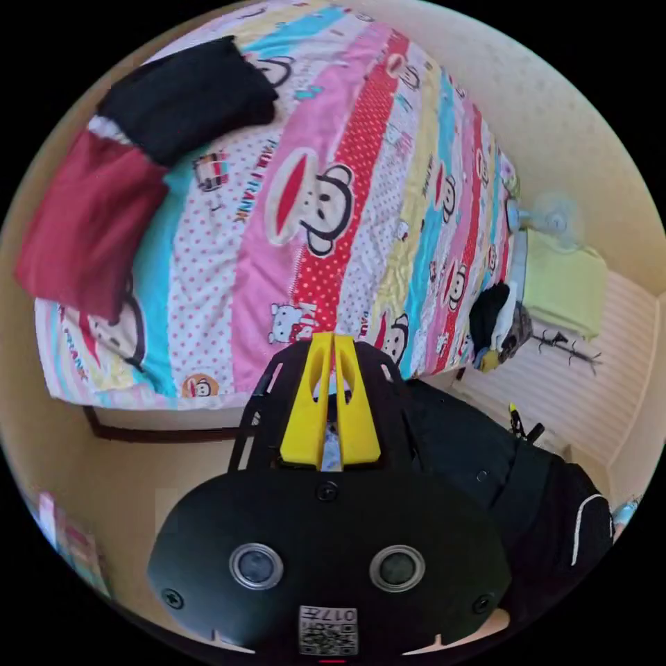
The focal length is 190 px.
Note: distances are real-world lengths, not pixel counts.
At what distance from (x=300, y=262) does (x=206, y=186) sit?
0.750 feet

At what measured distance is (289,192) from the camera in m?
0.30

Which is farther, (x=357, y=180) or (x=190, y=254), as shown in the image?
(x=357, y=180)

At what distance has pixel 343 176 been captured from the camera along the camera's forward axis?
0.33 meters

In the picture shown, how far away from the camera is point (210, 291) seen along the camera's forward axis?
0.29 meters

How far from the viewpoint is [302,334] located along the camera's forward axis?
41.1cm

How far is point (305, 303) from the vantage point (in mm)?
399

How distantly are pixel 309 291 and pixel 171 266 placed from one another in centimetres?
26.6

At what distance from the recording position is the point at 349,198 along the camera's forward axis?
357mm

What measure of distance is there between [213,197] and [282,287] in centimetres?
21.3

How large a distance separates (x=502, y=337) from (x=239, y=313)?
1.20 m

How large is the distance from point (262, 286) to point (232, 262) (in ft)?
0.23

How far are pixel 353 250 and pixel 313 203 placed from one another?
0.451 ft

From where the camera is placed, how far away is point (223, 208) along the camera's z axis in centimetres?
24.9

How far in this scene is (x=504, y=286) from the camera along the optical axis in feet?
2.68

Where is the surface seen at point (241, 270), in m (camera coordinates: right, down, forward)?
(-0.172, -0.122, 0.309)

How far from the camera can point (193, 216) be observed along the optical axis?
0.743ft

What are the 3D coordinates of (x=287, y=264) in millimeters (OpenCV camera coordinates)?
(-97, -144, 352)

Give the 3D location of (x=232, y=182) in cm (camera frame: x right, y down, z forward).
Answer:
(-17.9, -26.7, 23.5)
